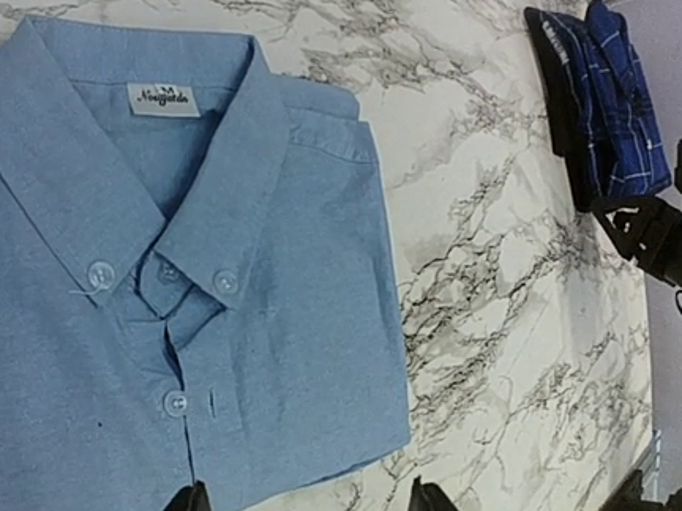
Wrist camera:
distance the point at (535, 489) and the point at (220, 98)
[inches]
Somewhere around 17.7 in.

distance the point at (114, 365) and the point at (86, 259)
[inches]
Somewhere around 1.7 in.

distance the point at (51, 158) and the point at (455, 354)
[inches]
Somewhere around 12.1 in.

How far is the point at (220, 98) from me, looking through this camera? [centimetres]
The point at (220, 98) sits about 24.2 cm away.

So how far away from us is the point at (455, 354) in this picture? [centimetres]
The camera is 39.1 cm from the point at (455, 354).

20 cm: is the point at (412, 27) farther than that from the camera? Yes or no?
yes

